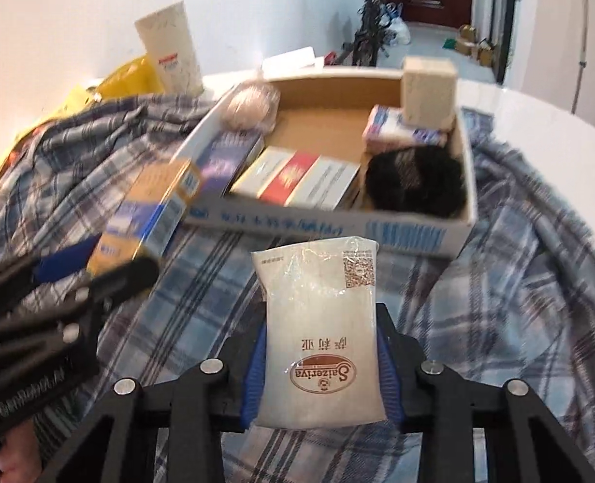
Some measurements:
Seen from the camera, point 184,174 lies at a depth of 16.1 cm.
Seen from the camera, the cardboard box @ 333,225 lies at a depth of 18.4 cm.
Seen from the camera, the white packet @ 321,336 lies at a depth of 10.6 cm.
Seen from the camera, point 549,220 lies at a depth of 15.5 cm.
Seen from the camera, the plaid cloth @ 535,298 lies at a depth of 13.6 cm.
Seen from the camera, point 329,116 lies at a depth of 29.3 cm.
